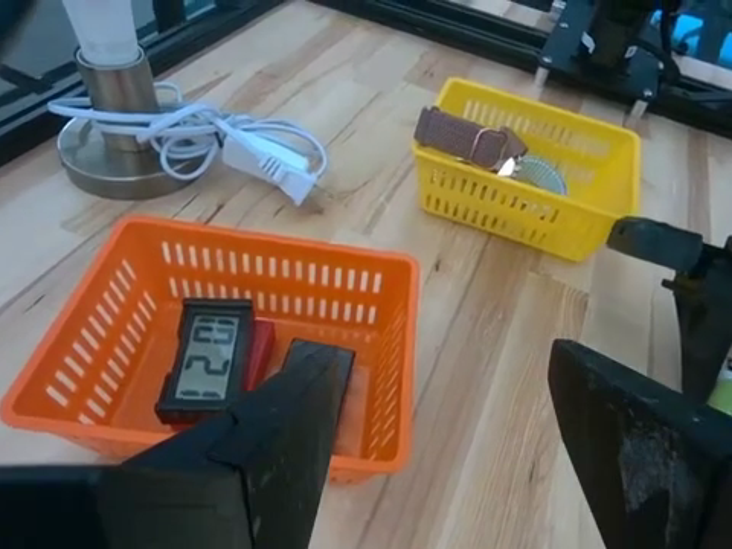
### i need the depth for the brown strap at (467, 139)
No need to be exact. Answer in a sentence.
The depth is 32cm.

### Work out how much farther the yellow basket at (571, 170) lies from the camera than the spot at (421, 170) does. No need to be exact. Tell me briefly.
Just about 6cm.

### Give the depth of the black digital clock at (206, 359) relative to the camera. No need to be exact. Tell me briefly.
Roughly 24cm.

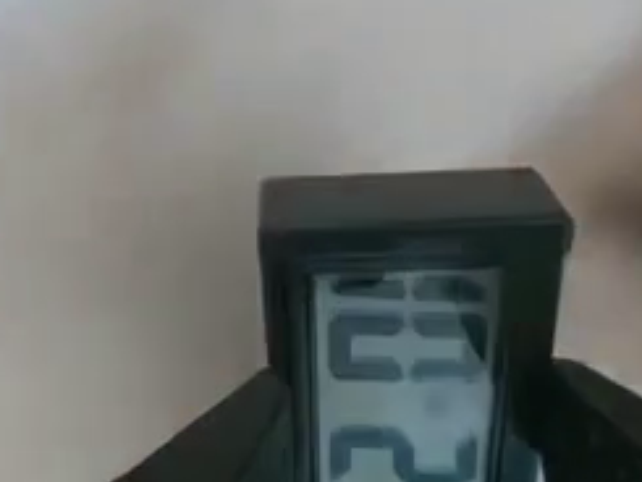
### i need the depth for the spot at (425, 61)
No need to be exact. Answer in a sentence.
The depth is 13cm.

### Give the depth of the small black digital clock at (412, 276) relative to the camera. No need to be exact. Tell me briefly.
Roughly 10cm.

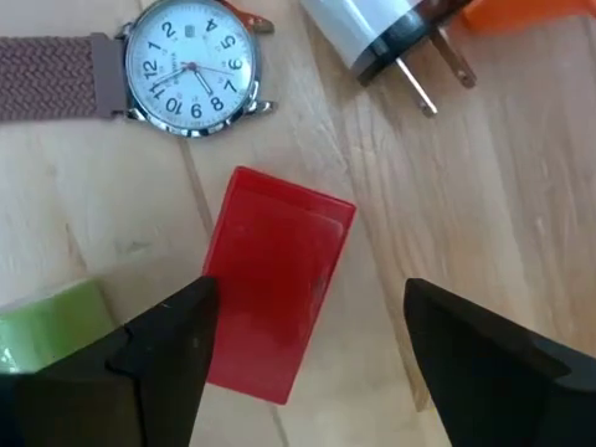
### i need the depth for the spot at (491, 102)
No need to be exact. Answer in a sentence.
The depth is 12cm.

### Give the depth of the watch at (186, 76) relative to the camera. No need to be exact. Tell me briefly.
Roughly 11cm.

